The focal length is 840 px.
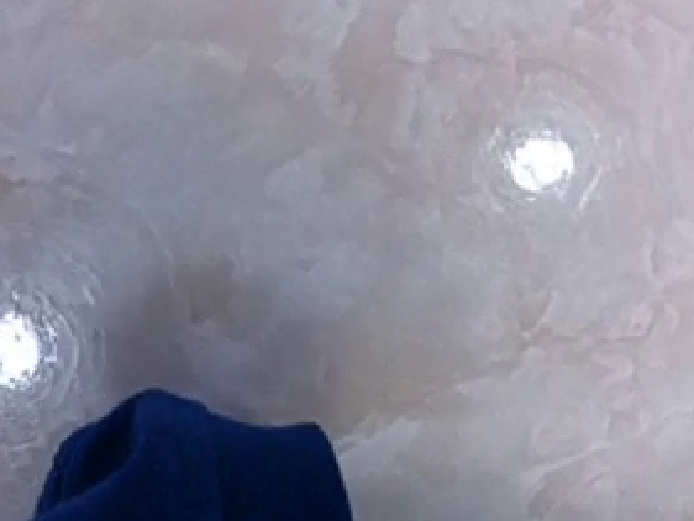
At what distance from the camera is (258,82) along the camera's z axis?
0.152m

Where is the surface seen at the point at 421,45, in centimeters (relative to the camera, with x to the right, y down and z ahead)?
(1.4, -4.1, 16.1)

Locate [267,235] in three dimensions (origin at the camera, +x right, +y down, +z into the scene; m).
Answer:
(-0.014, -0.004, 0.149)

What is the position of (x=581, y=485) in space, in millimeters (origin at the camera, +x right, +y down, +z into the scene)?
(45, 43, 159)

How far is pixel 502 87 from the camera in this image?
165mm

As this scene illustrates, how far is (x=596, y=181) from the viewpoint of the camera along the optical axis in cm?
16.8

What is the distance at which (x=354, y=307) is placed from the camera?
0.496 feet

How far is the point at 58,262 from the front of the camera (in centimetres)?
13.8

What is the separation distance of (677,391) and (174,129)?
0.366 feet

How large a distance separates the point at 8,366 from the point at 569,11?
129 millimetres

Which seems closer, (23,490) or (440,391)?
(23,490)

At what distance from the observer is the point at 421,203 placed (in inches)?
6.19

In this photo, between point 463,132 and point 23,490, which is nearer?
point 23,490

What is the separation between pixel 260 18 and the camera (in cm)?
15.3

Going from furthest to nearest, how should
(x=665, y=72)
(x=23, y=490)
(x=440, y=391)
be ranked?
(x=665, y=72)
(x=440, y=391)
(x=23, y=490)

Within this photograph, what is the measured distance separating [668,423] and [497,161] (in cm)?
6.4

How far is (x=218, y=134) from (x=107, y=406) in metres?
0.050

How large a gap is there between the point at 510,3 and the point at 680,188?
0.053 meters

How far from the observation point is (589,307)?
16.4 centimetres

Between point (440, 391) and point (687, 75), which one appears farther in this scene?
point (687, 75)

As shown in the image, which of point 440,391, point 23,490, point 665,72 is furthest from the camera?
point 665,72

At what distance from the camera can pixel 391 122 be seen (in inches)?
6.21
